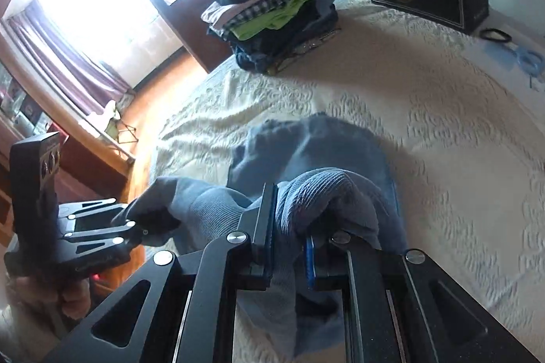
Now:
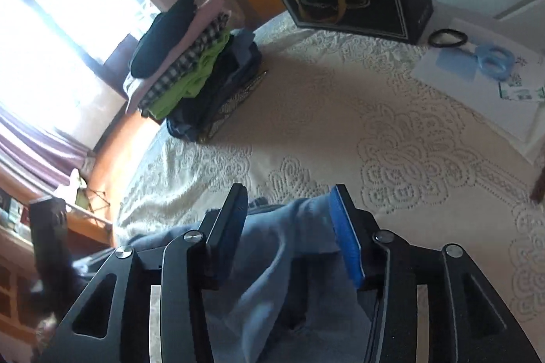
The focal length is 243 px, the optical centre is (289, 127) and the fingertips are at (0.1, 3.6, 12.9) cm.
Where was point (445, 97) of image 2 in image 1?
[485, 75]
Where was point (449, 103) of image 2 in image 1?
[488, 80]
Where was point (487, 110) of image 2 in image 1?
[517, 92]
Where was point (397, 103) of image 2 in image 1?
[446, 71]
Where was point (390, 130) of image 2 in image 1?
[438, 88]
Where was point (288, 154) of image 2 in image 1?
[349, 91]
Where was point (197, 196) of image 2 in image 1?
[255, 114]
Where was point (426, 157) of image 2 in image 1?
[464, 113]
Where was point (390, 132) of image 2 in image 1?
[438, 90]
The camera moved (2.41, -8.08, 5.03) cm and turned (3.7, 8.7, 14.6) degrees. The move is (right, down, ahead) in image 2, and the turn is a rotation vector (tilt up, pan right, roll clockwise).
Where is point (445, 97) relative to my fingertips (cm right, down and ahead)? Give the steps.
Same point in image 1: (485, 75)
Lens distortion: too large to triangulate
Depth by eye ≈ 24.4 cm
Right of the camera ≈ 18.7 cm
Down from the camera ≈ -3.6 cm
Offset = (right, down, depth) - fingertips = (18.7, -3.6, 24.4) - (0.1, 3.6, 12.9) = (18.6, -7.2, 11.5) cm
Between the fingers? no
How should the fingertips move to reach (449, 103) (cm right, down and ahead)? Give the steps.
Same point in image 1: (488, 80)
Lens distortion: too large to triangulate
Depth by eye ≈ 23.6 cm
Right of the camera ≈ 18.7 cm
Down from the camera ≈ -2.7 cm
Offset = (right, down, depth) - fingertips = (18.7, -2.7, 23.6) - (0.1, 3.6, 12.9) = (18.6, -6.3, 10.7) cm
Between the fingers? no
